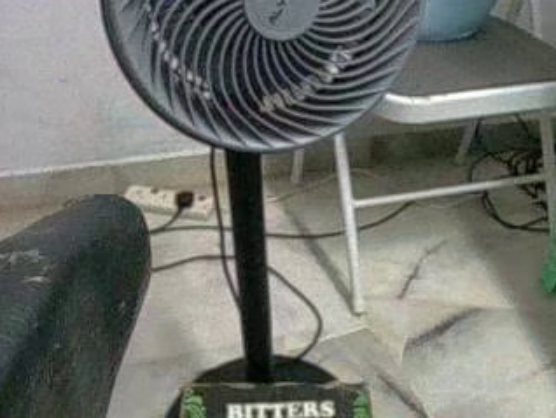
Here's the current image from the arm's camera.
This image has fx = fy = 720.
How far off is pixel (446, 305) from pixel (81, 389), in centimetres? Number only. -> 119.5
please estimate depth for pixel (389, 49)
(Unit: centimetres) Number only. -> 59.8
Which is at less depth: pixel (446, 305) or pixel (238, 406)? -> pixel (238, 406)
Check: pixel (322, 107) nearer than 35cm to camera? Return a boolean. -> false
